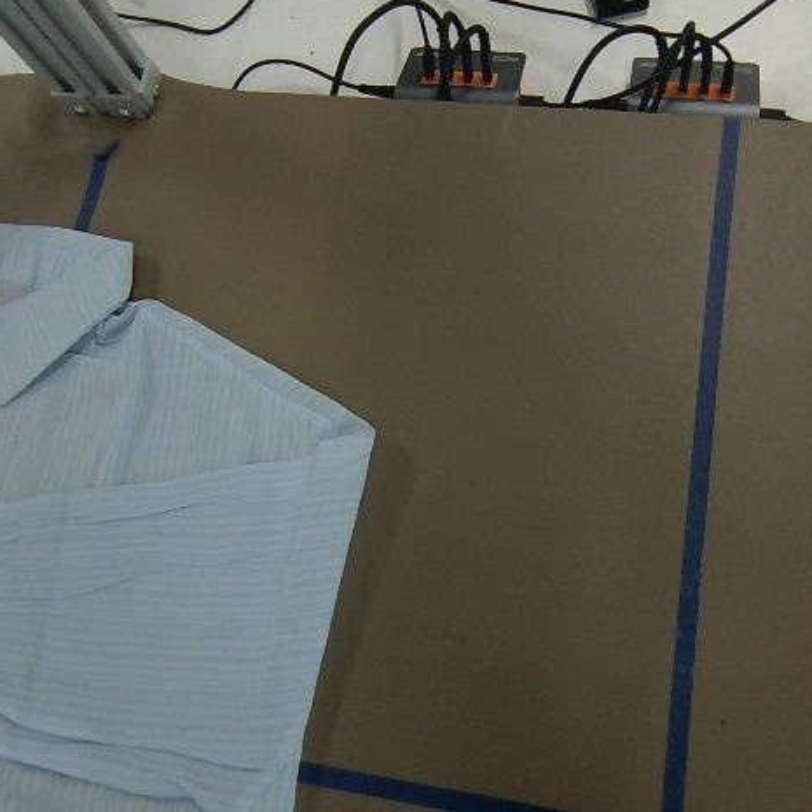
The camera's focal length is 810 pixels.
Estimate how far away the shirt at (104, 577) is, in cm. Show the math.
True span ≈ 26.8 cm
Edge pixels: (75, 777), (146, 300)
Span in the image = √((146 − 75)² + (777 − 300)²) = 482 px
Depth = focal length × true span / span in the image = 810 × 26.8 / 482 = 45.0 cm
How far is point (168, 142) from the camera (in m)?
0.534
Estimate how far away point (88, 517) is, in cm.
46.1
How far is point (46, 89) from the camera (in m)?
0.558
